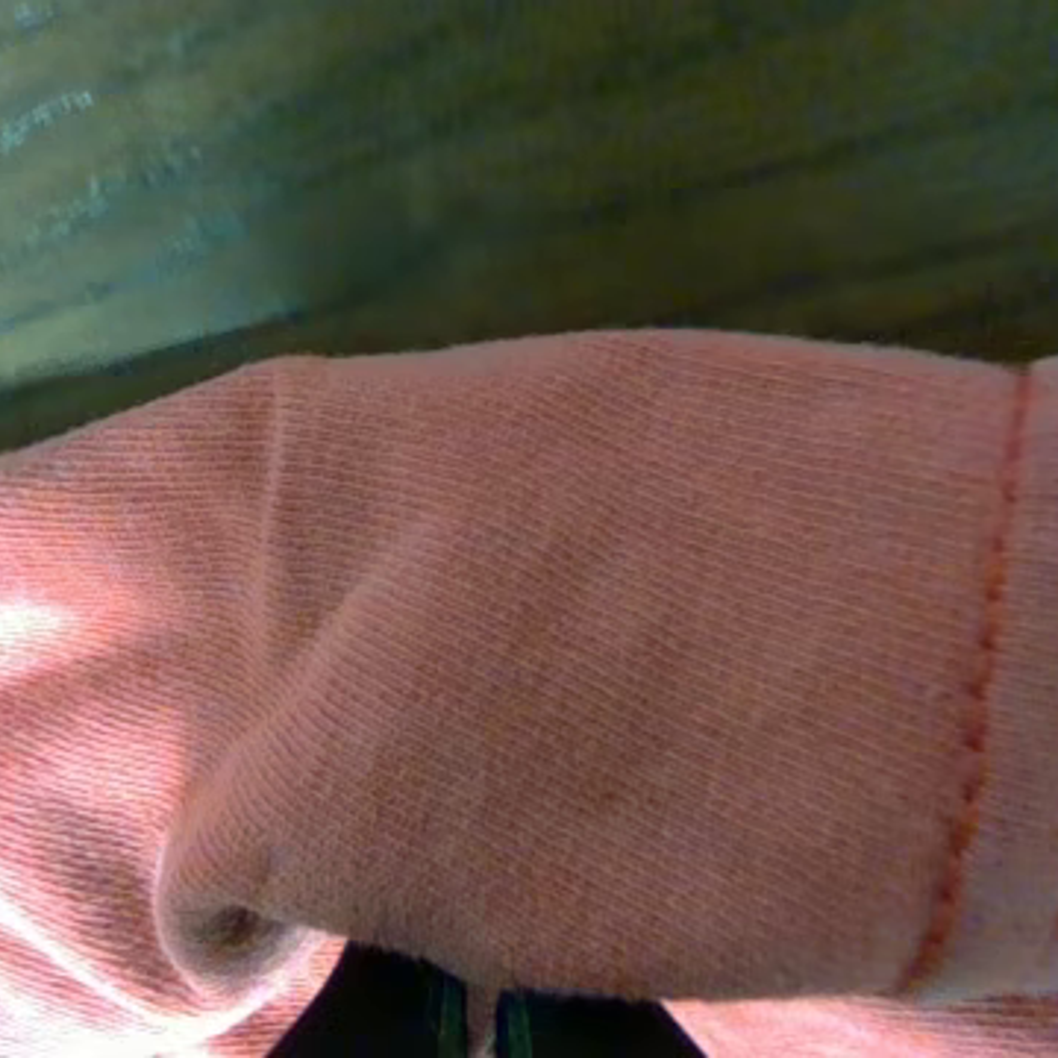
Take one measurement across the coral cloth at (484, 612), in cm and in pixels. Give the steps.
True size ≈ 4.7 cm
Endpoints: (484, 985), (485, 344)
Apparent size = √((485 − 484)² + (985 − 344)²) = 641 px
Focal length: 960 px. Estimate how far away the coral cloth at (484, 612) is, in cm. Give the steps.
Distance = focal length × true size ÷ apparent size = 960 × 4.7 ÷ 641 = 7.0 cm
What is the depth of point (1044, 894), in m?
0.067
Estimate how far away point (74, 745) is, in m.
0.091
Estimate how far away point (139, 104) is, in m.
0.074
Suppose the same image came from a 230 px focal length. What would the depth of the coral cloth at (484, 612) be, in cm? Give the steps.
Distance = focal length × true size ÷ apparent size = 230 × 4.7 ÷ 641 = 1.7 cm
